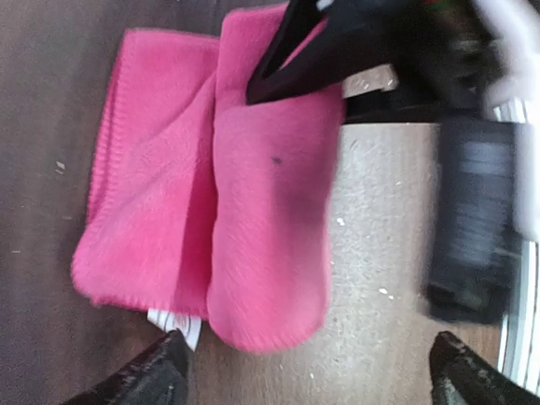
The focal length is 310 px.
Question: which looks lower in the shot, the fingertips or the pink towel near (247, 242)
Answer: The fingertips.

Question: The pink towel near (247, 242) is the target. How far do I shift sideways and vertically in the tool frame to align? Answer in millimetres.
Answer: 21 mm left and 28 mm up.

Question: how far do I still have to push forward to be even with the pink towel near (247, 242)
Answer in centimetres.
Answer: 2.4 cm.

